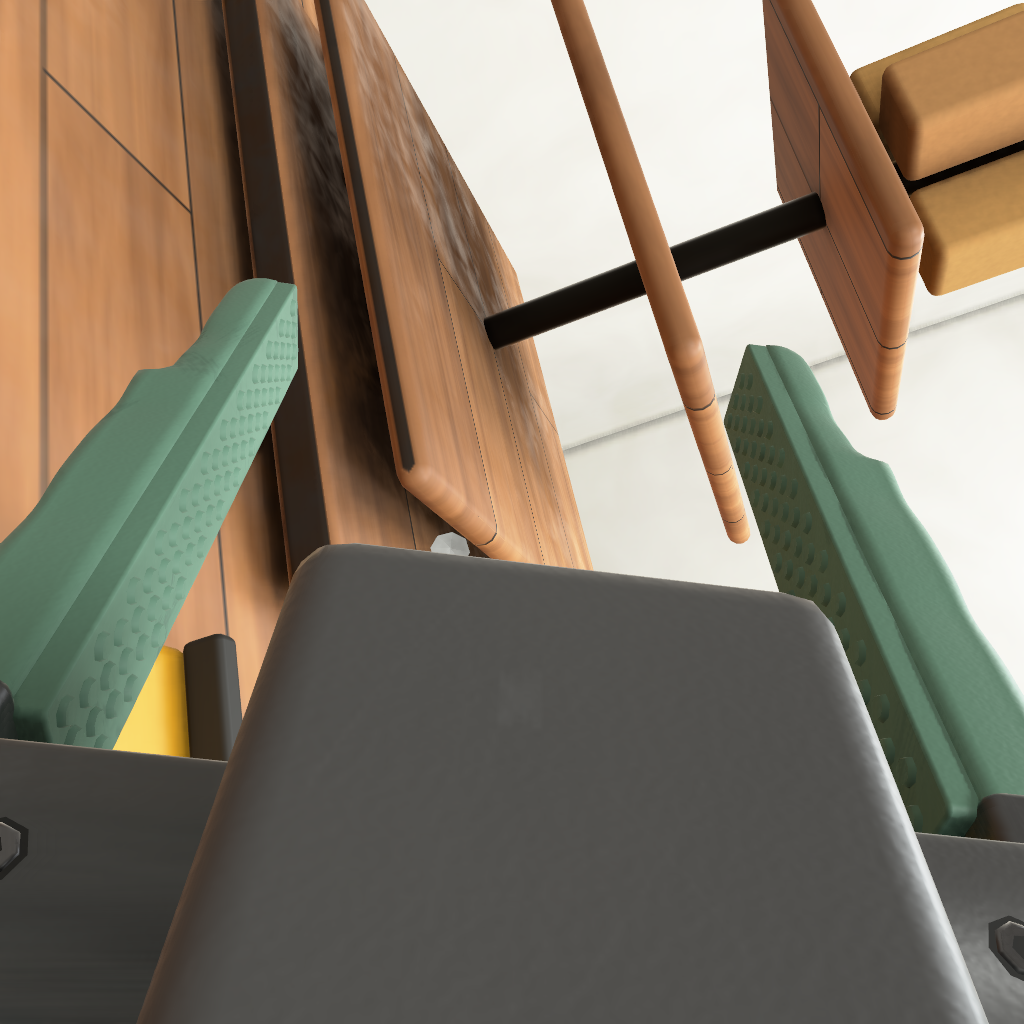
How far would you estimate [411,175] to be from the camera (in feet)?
2.102

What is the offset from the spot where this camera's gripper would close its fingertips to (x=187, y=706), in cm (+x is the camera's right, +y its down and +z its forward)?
(-10.8, 9.3, 13.0)

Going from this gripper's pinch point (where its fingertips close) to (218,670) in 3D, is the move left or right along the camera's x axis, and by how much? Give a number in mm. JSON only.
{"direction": "left", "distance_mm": 98}

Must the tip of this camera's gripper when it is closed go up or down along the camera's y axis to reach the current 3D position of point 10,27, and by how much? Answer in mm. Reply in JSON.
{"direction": "up", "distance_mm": 191}

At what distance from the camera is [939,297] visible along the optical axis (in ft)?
9.070

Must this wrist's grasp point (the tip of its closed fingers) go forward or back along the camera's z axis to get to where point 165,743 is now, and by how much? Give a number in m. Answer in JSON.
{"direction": "forward", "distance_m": 0.116}

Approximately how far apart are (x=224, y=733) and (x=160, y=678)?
27 millimetres

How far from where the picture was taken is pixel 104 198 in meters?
0.438

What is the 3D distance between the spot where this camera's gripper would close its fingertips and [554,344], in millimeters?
2438

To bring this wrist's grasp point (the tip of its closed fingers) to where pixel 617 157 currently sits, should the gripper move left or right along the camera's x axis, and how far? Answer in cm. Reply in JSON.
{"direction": "right", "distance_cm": 6.1}

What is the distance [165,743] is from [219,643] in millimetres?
36

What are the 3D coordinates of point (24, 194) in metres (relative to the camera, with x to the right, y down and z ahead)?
(-0.206, -0.134, 0.380)

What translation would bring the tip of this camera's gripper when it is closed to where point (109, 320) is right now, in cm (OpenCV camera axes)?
(-18.4, -5.8, 24.4)

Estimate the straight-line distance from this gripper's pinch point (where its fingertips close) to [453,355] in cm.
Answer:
43.2

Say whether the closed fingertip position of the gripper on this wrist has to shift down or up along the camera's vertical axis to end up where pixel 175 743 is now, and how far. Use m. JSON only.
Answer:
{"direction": "down", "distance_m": 0.103}

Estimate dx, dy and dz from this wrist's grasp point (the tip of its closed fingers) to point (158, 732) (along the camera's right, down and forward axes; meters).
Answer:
(-0.111, 0.098, 0.115)

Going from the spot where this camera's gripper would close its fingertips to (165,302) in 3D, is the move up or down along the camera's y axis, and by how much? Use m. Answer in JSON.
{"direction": "up", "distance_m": 0.079}

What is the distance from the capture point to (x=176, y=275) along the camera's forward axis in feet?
1.579

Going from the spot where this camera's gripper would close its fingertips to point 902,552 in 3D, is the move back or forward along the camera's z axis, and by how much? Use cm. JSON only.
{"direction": "back", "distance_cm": 5.3}

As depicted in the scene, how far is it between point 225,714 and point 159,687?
0.073 ft
